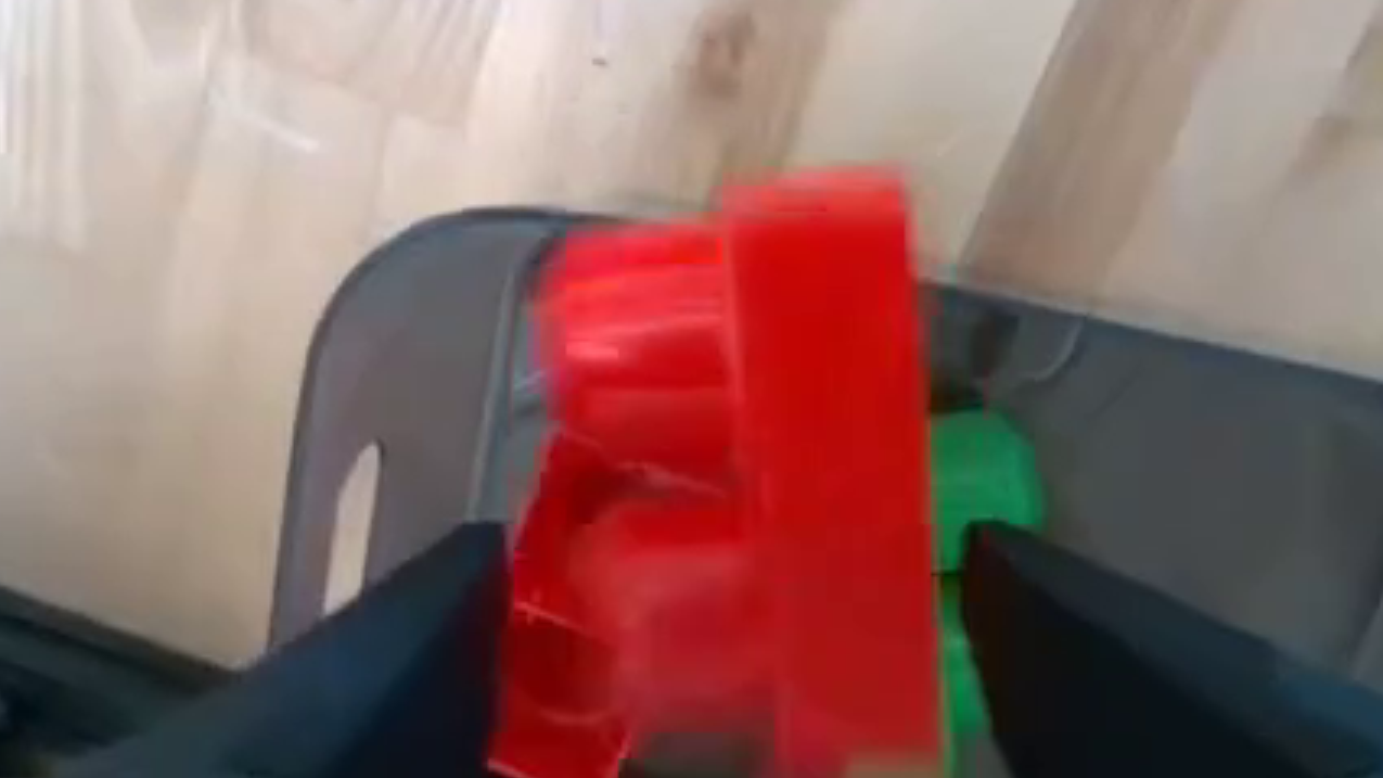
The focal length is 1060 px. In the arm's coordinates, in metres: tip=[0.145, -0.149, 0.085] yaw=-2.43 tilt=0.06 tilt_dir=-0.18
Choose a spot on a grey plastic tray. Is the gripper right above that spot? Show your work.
Grey plastic tray: pixel (1205, 499)
Spot straight below the gripper: (702, 343)
Gap right in the picture ≈ 0.097 m
Gap up in the picture ≈ -0.028 m
Picture right, in the arm's axes = (cos(yaw), sin(yaw)) = (cos(-2.43), sin(-2.43)) = (-0.757, -0.653)
Picture up, in the arm's axes = (-sin(yaw), cos(yaw)) = (0.653, -0.757)
Move = gap right × picture right + gap up × picture up = 0.097 × (-0.757, -0.653) + (-0.028) × (0.653, -0.757) = (-0.092, -0.042) m
Goal = tip + move = (0.145, -0.149) + (-0.092, -0.042) = (0.053, -0.191) m
Distance to move = √((-0.092)² + (-0.042)²) = 0.101 m
Lined up (within 0.02 m)? 0.101 ≥ 0.02, so no
